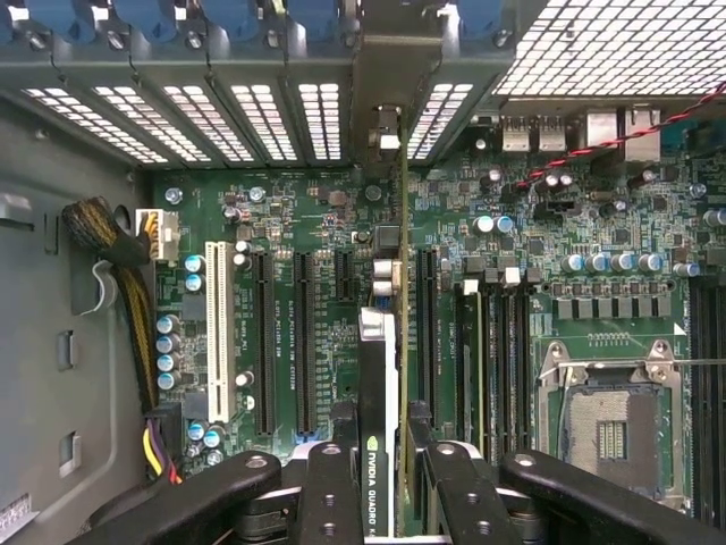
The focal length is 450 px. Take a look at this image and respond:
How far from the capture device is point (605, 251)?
23.1 cm

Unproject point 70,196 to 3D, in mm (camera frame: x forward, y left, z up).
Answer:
(168, 110, 31)

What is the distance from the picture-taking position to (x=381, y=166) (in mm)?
203

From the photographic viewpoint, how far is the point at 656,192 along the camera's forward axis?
233 mm

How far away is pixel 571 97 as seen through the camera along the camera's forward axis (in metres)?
0.19

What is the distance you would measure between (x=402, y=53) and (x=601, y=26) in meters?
0.07

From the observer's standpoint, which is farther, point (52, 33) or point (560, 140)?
point (560, 140)

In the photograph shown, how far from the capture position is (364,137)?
17.3 cm

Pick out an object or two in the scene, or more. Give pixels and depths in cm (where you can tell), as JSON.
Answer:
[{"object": "motherboard", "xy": [306, 227], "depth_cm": 22.6}, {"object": "gpu", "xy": [377, 363]}]

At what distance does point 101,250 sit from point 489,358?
179 mm

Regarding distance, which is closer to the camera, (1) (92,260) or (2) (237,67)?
(2) (237,67)

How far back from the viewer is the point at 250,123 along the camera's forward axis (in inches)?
6.38

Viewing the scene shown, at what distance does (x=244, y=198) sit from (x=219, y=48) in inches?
4.44

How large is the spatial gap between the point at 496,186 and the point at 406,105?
0.328 feet

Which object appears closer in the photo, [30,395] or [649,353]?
[30,395]

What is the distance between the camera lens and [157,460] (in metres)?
0.19

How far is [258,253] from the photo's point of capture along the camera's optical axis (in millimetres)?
222

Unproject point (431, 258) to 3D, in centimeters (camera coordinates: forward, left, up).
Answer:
(22.5, -3.5, 1.0)
